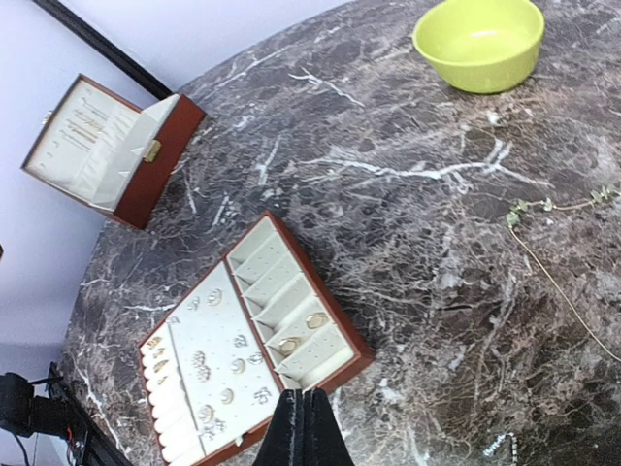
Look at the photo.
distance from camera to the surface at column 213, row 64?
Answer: 690 mm, roughly.
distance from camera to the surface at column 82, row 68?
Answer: 620 mm, roughly.
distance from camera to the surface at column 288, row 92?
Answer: 408 mm, roughly.
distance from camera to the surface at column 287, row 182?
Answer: 327 mm, roughly.
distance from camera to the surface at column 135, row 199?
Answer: 470 mm, roughly.
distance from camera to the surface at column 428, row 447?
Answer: 156 mm, roughly.
